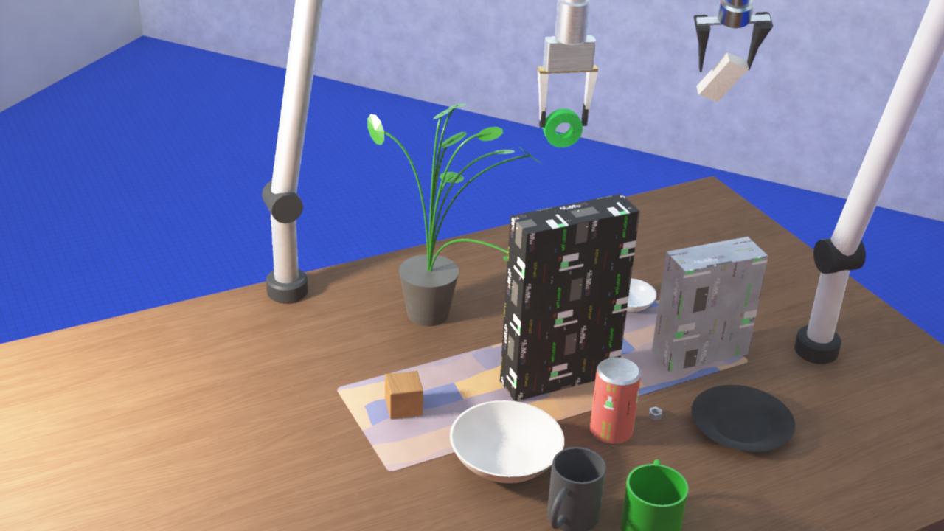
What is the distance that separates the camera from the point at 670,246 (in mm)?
2330

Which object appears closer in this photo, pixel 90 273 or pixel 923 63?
pixel 923 63

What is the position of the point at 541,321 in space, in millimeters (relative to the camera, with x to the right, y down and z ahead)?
(107, 86, 1850)

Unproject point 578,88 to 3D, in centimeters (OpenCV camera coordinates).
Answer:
(40.4, -67.2, 457.9)

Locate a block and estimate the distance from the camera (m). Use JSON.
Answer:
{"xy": [722, 77], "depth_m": 2.236}

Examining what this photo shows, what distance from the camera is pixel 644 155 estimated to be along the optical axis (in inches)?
180.06

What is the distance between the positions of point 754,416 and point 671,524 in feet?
1.105

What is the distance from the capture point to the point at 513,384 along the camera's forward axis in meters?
1.906

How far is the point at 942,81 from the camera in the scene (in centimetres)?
400.3

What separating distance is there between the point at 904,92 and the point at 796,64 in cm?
256.4

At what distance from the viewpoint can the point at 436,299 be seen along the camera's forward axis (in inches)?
80.28

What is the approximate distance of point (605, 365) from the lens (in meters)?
1.807

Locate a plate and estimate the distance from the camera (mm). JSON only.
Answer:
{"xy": [743, 418], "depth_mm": 1899}

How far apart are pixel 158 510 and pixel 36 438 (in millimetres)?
255

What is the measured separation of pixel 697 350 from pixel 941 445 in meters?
0.400

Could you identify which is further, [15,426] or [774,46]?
[774,46]

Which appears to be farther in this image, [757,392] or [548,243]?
[757,392]

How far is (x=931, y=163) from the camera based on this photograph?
4.153 metres

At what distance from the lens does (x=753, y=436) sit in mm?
1863
